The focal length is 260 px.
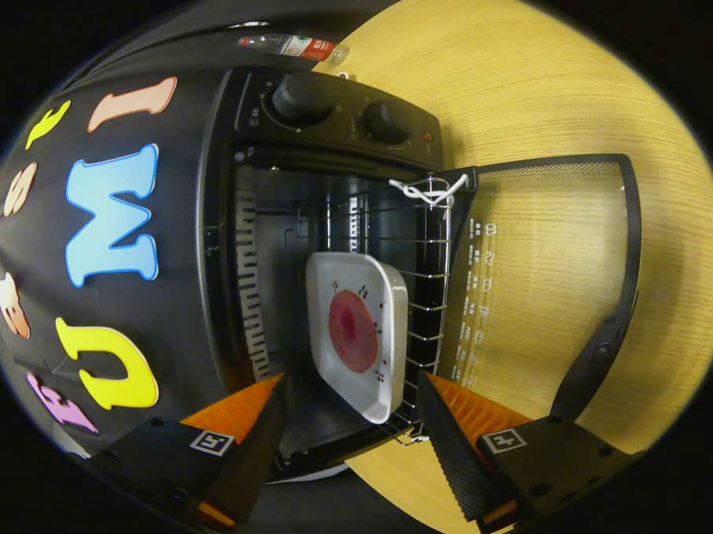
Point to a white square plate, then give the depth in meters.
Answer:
(391, 300), 0.154 meters

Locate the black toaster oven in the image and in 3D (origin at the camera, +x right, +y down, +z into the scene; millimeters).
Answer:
[218, 222], at (-67, -25, 111)

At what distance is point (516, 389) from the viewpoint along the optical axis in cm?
16.0

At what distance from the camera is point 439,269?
0.547 feet

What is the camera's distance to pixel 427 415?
0.11m

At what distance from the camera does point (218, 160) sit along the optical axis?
10.4 cm

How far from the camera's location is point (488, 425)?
7.5cm

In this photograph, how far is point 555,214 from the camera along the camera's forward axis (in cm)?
13.4

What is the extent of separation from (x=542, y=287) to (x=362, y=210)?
0.603ft

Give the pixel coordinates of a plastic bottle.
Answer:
(294,45)

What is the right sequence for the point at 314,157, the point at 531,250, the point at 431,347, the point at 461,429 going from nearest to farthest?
1. the point at 461,429
2. the point at 314,157
3. the point at 531,250
4. the point at 431,347

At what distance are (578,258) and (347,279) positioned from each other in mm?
173

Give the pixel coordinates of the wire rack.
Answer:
(431, 300)

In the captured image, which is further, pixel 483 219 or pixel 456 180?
pixel 483 219

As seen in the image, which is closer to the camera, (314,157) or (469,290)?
(314,157)

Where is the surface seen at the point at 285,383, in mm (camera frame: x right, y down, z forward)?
(-42, 79, 135)

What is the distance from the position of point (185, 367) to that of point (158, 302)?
0.665 feet

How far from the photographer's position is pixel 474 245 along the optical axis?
193 mm

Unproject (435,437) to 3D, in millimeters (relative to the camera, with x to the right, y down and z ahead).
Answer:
(37, 93, 92)

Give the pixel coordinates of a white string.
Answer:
[431,196]

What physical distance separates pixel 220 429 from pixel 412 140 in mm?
224

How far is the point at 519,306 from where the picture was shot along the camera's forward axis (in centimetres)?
16.4
